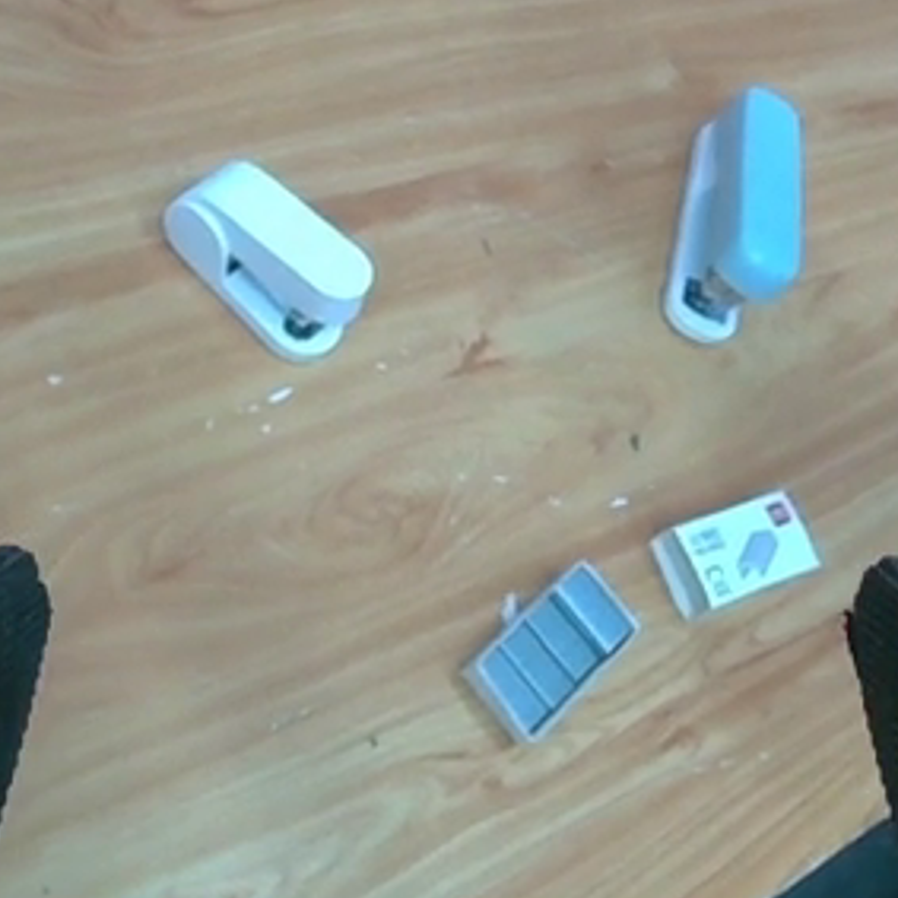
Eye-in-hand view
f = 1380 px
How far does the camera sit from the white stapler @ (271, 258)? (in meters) 0.415 meters
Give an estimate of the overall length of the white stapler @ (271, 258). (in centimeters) 6.3 centimeters
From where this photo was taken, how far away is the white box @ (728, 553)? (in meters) 0.469 meters
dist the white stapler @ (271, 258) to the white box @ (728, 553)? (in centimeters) 18.5 centimeters
